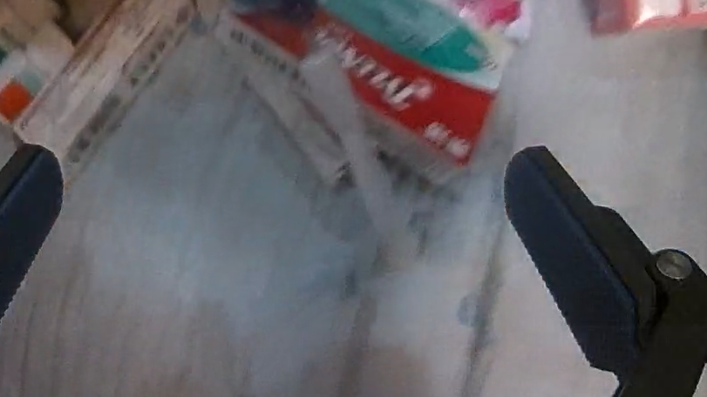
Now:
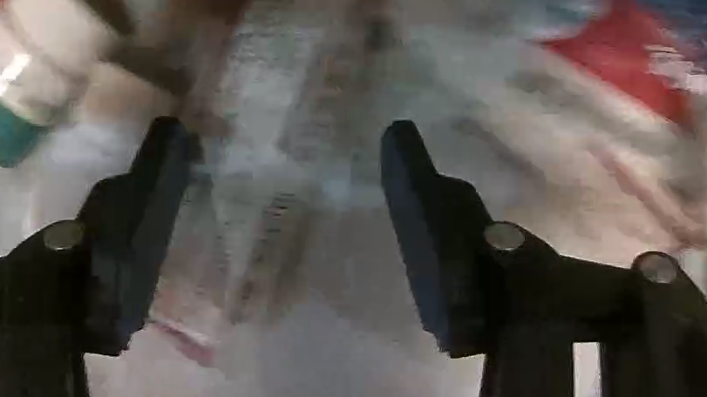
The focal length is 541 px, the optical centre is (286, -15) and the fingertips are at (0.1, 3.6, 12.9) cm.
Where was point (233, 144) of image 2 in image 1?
[98, 63]
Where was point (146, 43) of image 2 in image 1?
[76, 19]
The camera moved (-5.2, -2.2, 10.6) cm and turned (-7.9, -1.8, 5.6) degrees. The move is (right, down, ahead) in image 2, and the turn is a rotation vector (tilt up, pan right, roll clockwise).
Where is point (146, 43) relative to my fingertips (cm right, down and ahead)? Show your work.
Same point in image 1: (76, 19)
Lens distortion: too large to triangulate
Depth by eye ~ 13.5 cm
Right of the camera = (x - centre x) * depth / focal length = (146 - 286) * 13.5 / 541 = -3.5 cm
Down from the camera = (y - centre y) * depth / focal length = (43 - (-15)) * 13.5 / 541 = 1.4 cm
From the fingertips = (right, down, depth) - fingertips = (-3.5, 1.4, 13.5) - (0.1, 3.6, 12.9) = (-3.6, -2.2, 0.6) cm
Would the fingertips close on that exact spot? no
